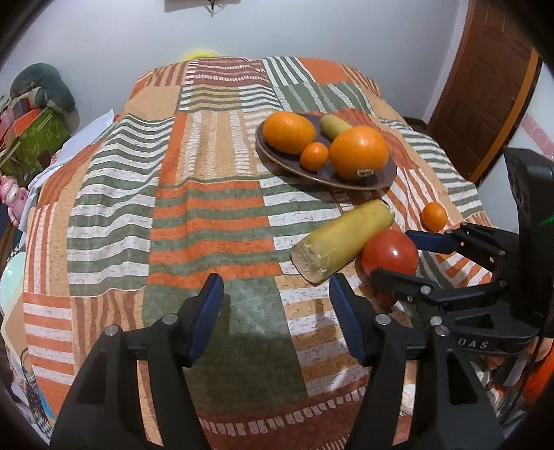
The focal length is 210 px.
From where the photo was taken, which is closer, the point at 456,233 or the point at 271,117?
the point at 456,233

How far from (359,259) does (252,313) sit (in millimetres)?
106

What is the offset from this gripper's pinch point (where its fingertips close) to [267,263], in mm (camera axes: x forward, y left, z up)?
(42, 9, 2)

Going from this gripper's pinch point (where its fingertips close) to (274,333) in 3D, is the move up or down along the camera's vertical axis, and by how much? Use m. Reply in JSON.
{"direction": "down", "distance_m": 0.043}

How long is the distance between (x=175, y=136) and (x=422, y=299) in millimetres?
325

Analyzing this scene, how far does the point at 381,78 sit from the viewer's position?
126.0 cm

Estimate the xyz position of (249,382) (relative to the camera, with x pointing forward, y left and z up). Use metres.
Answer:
(0.112, 0.019, -0.107)

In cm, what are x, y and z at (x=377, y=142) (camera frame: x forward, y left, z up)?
(19.2, -10.3, 8.4)

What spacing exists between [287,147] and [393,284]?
17.8 centimetres

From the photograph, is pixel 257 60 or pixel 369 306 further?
pixel 257 60

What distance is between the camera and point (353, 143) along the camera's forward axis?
192 mm

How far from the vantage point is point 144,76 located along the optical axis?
0.41 metres

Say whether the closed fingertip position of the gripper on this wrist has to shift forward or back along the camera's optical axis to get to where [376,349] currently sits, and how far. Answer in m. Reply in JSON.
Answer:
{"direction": "back", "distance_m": 0.072}

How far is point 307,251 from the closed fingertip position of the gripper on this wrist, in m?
0.04

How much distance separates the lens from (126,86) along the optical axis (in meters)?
0.83

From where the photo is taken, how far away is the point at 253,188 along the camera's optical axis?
221mm

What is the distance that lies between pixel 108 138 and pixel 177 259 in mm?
230

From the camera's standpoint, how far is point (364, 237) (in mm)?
169

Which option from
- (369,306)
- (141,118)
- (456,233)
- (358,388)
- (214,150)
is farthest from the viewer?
(141,118)

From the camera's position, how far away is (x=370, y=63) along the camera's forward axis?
1.13 m

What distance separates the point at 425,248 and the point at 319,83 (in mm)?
438

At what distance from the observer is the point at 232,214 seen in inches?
7.77

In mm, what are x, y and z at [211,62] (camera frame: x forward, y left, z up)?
(420, 173, 422)

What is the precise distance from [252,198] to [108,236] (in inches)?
6.18

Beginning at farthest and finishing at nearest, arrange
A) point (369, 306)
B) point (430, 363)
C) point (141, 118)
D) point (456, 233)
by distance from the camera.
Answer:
1. point (141, 118)
2. point (456, 233)
3. point (369, 306)
4. point (430, 363)

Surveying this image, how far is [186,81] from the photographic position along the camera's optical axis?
1.151 feet
